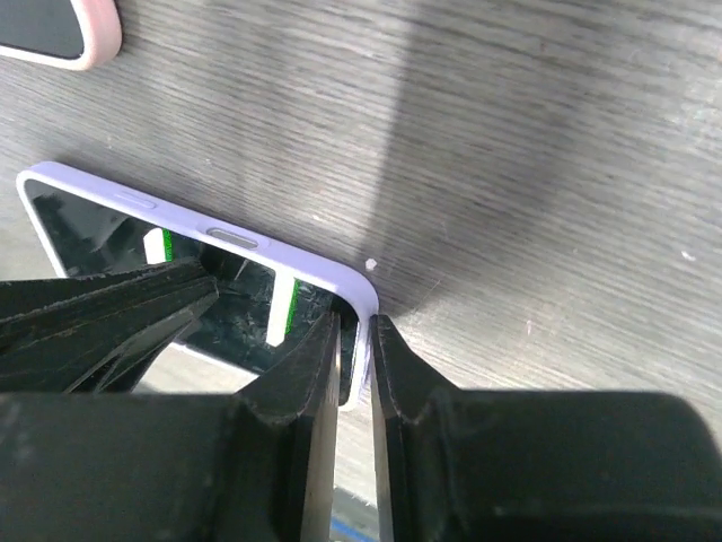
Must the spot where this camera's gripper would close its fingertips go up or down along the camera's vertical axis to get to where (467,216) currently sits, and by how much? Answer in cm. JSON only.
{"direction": "up", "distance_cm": 3.1}

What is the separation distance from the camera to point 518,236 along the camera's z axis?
0.343 ft

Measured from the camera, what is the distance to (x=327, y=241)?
12.9 centimetres

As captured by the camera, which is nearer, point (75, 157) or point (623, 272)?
point (623, 272)

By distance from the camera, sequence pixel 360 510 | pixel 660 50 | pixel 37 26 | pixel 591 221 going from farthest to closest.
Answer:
pixel 360 510
pixel 37 26
pixel 591 221
pixel 660 50

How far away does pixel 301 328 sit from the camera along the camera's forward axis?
0.156m

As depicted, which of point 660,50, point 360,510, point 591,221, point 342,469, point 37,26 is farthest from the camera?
point 360,510

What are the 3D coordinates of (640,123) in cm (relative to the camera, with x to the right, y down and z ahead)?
(5.1, -2.7, 8.0)

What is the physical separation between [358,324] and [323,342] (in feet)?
0.098

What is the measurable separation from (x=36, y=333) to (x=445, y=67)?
0.110 meters

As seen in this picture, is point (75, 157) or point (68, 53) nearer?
point (68, 53)

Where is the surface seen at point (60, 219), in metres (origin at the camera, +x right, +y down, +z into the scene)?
(-0.113, -0.019, 0.163)

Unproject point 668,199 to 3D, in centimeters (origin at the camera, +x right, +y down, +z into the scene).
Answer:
(6.0, -1.4, 8.6)

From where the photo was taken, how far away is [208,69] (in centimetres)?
10.7

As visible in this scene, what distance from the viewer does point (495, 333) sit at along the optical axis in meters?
0.124

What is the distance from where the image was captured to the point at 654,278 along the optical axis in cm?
9.8

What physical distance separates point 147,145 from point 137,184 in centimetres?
1.9

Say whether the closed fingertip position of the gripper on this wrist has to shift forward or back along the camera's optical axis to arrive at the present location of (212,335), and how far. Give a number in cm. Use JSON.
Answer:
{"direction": "forward", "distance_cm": 2.6}

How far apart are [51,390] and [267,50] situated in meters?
0.090

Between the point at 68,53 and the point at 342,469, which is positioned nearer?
the point at 68,53

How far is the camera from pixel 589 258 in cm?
10.1

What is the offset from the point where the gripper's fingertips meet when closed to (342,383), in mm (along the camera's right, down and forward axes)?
(-5, 23, 11)

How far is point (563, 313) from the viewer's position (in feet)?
0.373

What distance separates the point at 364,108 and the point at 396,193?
0.072 ft

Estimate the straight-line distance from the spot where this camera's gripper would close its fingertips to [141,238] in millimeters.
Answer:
81

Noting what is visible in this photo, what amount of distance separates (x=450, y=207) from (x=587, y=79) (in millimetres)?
39

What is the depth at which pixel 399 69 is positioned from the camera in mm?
90
